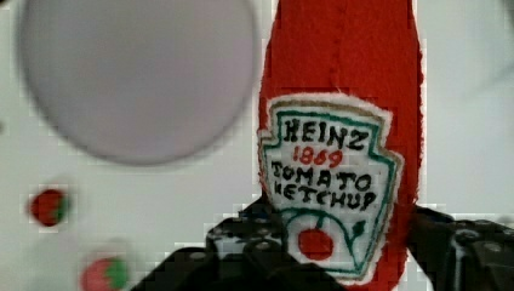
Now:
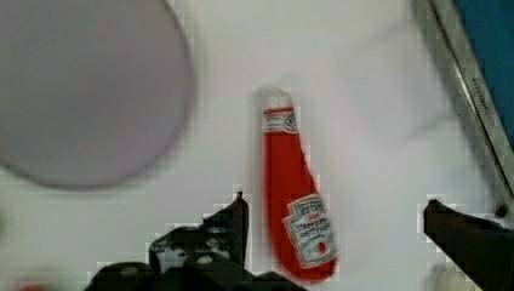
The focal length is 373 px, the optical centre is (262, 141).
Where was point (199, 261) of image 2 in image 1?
on the gripper
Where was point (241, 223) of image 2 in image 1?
on the gripper
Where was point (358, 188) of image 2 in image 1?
hidden
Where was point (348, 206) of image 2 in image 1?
hidden
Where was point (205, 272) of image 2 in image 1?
on the gripper
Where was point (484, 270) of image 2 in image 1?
on the gripper
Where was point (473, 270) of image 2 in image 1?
on the gripper
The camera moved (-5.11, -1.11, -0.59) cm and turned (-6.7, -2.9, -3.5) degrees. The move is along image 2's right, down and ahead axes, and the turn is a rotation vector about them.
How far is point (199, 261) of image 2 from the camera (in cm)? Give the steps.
Same point in image 1: it moves with the camera, so can't triangulate
Depth by eye ≈ 10.1 cm
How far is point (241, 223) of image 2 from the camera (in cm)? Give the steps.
Same point in image 1: it moves with the camera, so can't triangulate
Depth by eye ≈ 13.0 cm
